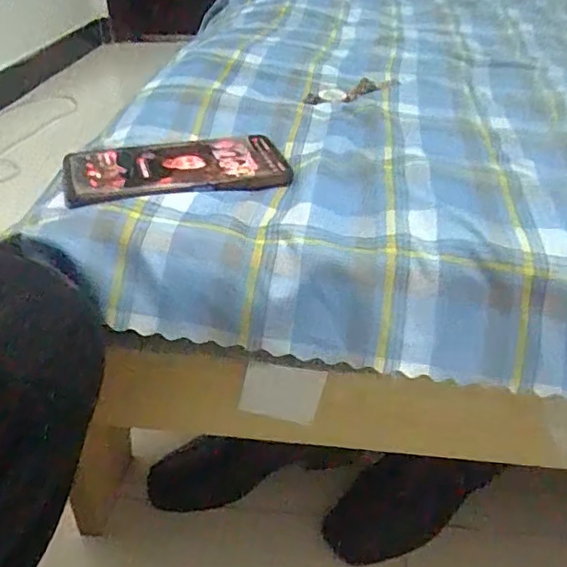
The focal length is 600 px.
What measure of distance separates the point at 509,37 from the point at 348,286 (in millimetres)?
652

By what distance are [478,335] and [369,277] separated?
0.245 feet

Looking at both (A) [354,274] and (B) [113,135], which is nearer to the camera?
(A) [354,274]

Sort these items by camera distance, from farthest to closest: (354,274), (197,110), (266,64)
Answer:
(266,64)
(197,110)
(354,274)

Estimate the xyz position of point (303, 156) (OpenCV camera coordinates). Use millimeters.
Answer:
(15, -100, 467)

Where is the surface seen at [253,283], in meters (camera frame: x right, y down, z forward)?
(-0.019, 0.000, 0.369)

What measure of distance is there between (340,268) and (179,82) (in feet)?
1.031

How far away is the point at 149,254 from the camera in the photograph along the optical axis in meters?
0.371

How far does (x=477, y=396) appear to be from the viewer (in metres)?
0.469

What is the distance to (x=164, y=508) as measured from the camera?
688 millimetres

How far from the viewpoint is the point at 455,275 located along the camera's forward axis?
0.376 metres

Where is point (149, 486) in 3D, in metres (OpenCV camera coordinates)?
(-0.156, 0.234, 0.696)

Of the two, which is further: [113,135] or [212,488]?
[212,488]

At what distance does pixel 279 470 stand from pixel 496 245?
430 mm

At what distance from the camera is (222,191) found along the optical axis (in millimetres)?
426

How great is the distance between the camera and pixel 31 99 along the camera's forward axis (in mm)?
1999

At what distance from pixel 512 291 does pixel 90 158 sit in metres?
0.317

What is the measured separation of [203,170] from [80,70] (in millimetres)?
1819

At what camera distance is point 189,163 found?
0.456 metres

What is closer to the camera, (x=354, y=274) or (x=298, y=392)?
(x=354, y=274)

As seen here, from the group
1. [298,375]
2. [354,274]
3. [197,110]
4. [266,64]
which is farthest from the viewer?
[266,64]

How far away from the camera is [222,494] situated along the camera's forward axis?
2.293 ft

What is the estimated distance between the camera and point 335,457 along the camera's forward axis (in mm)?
703
